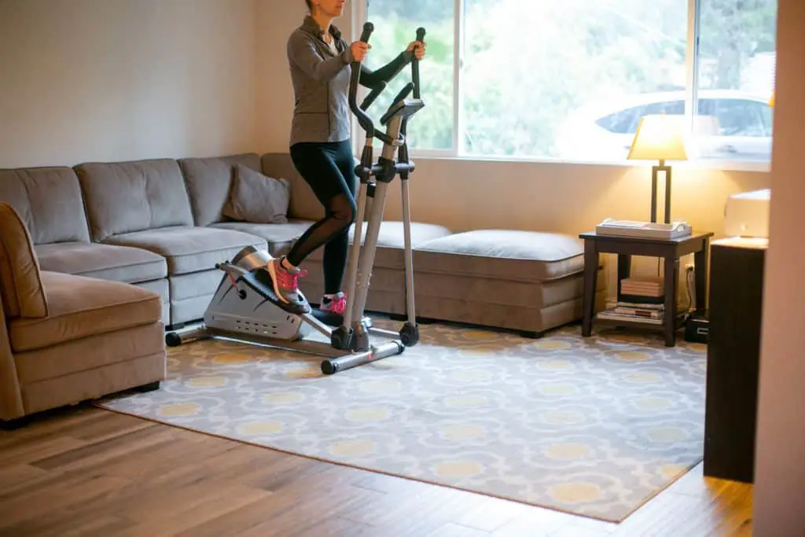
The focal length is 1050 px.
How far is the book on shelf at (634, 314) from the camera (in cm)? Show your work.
Edges: (596, 313), (663, 316)
Real span ≈ 34.6 cm
Span in the image = √((663 − 596)² + (316 − 313)²) = 67 px
Distance = focal length × real span ÷ span in the image = 1050 × 34.6 ÷ 67 = 542.2 cm
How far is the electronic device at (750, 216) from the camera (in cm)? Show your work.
Edges: (747, 191), (747, 237)
Real span ≈ 16.2 cm
Span in the image = 237 − 191 = 46 px
Distance = focal length × real span ÷ span in the image = 1050 × 16.2 ÷ 46 = 369.8 cm
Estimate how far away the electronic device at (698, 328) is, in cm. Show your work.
Edges: (693, 313), (693, 342)
Real span ≈ 15.0 cm
Span in the image = 342 − 313 = 29 px
Distance = focal length × real span ÷ span in the image = 1050 × 15.0 ÷ 29 = 543.1 cm
